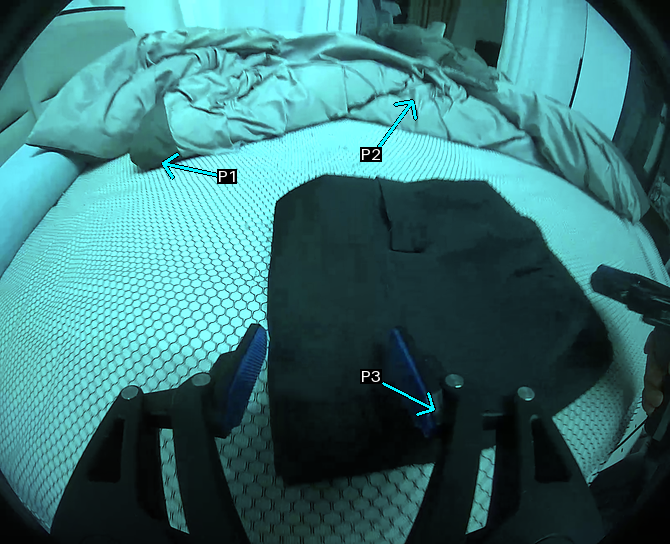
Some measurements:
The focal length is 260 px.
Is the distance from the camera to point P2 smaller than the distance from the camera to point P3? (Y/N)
N.

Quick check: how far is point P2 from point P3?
~33.3 in.

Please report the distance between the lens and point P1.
~16.7 in.

